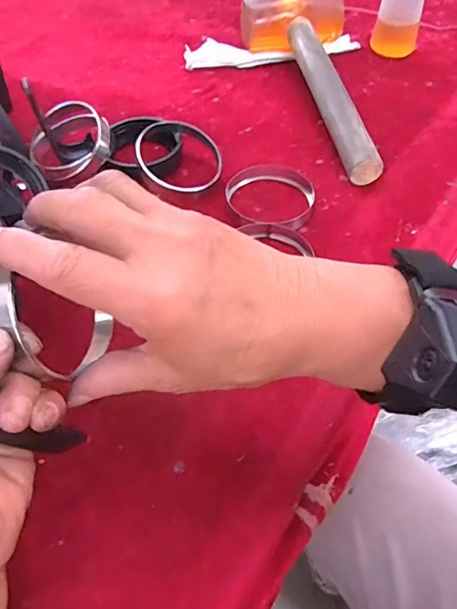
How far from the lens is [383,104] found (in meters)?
0.506

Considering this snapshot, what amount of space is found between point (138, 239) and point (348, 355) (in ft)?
0.315

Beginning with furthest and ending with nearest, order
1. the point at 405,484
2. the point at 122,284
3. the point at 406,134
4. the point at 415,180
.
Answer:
the point at 406,134 → the point at 415,180 → the point at 405,484 → the point at 122,284

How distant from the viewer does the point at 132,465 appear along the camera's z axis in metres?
0.272

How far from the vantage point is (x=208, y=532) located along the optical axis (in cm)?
24.3

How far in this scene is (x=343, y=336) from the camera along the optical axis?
7.73 inches

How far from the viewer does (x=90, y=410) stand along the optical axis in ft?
0.951

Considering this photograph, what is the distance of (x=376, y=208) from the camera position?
15.92 inches

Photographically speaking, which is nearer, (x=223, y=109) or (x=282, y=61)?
(x=223, y=109)

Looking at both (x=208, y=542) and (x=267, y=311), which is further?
(x=208, y=542)

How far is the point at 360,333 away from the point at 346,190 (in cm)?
25.2

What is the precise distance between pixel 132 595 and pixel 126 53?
556 mm

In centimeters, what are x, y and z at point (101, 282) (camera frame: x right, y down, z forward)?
(-4.6, -0.8, 17.9)

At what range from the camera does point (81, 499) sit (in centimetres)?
26.0

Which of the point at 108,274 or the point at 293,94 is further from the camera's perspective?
the point at 293,94

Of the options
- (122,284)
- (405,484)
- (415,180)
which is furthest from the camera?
(415,180)

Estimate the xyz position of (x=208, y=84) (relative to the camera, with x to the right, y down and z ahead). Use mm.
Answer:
(-21, -234, 530)

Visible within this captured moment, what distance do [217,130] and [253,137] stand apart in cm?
3.6

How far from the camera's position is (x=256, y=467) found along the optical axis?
264 millimetres

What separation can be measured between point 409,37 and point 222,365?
53.1 cm

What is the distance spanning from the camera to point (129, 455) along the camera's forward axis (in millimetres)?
275

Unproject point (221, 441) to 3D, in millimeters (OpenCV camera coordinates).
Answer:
(-4, 79, 276)

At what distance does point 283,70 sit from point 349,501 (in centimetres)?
44.5
